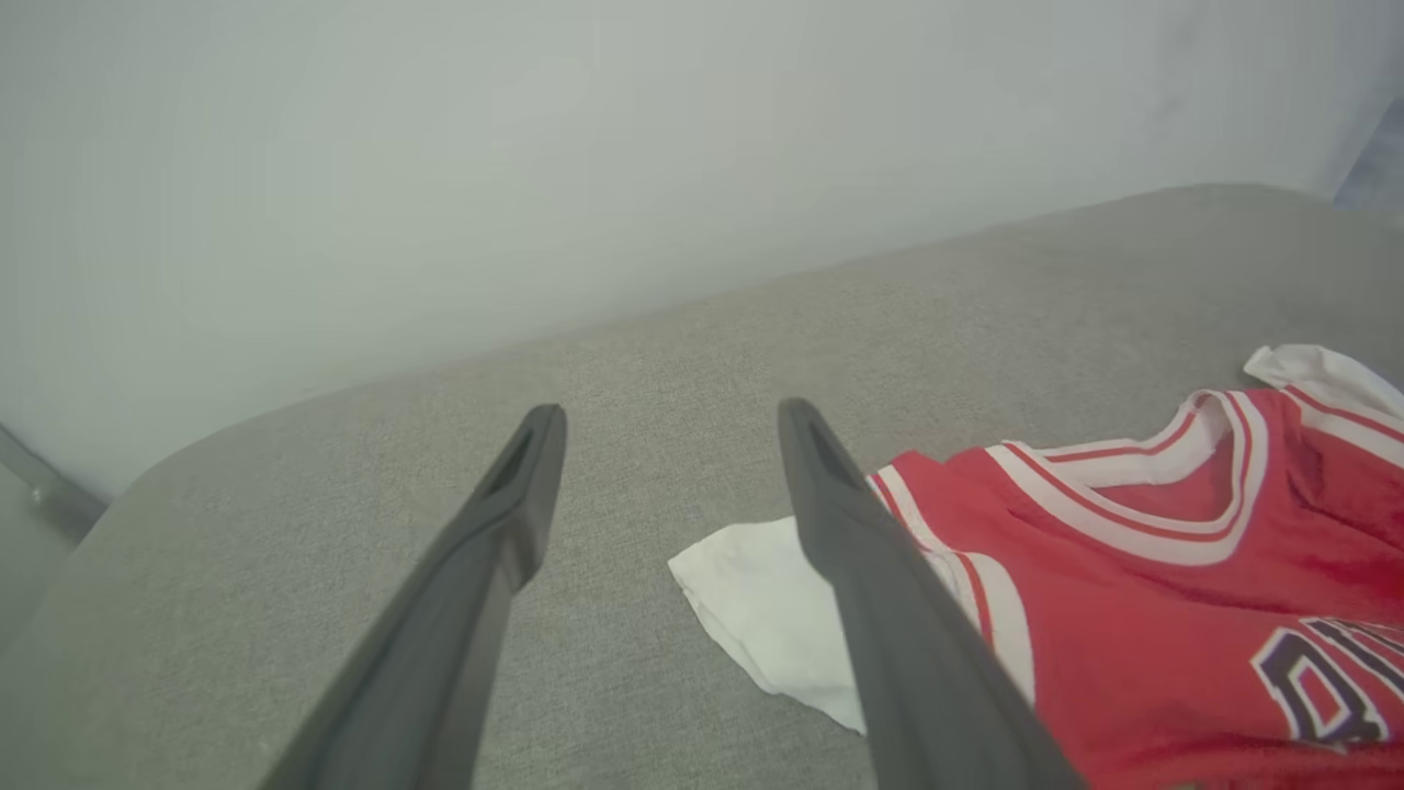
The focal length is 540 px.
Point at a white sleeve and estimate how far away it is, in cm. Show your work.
Location: (758, 594)
Opposite edges: (723, 529), (822, 711)
Size in pixels = √((822 - 723)² + (711 - 529)²) = 207 px
Actual size ≈ 8.5 cm
Distance from the camera = focal length × actual size / size in pixels = 540 × 8.5 / 207 = 22.2 cm
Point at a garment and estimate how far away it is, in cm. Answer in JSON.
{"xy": [1167, 566], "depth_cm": 21.5}
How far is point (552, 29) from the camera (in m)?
0.441
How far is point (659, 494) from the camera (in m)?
0.285
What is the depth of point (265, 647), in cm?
24.7
